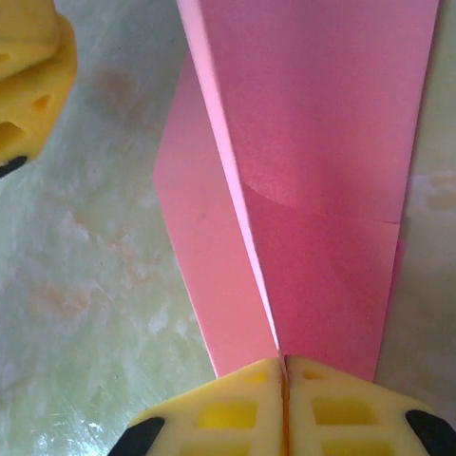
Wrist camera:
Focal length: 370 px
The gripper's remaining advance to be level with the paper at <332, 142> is four centimetres.
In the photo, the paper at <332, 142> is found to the right of the gripper.
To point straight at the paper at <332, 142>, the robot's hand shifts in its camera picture up.
